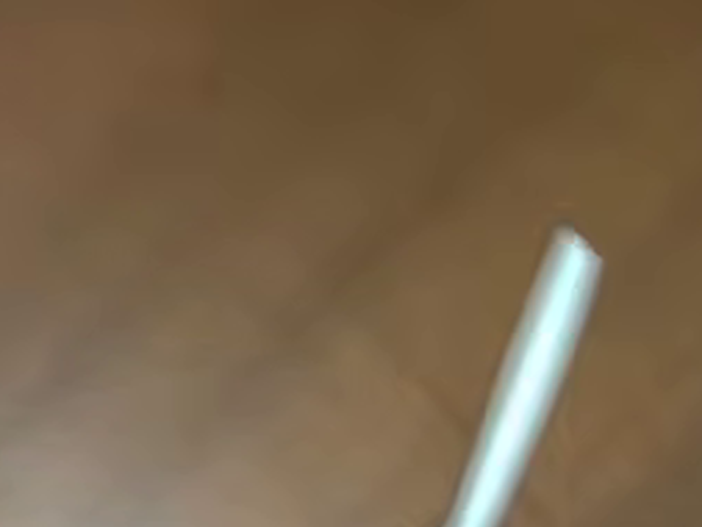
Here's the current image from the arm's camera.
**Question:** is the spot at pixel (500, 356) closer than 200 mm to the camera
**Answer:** Nope.

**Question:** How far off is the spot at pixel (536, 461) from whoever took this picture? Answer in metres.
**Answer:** Approx. 0.281 m.

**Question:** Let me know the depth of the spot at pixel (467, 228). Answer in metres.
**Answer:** Approx. 0.287 m.

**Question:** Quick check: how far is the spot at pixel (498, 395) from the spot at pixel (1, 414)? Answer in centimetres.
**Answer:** Approx. 17.2 cm.

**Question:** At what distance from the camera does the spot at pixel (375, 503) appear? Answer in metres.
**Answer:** Approx. 0.291 m.

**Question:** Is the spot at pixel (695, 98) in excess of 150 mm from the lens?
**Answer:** Yep.

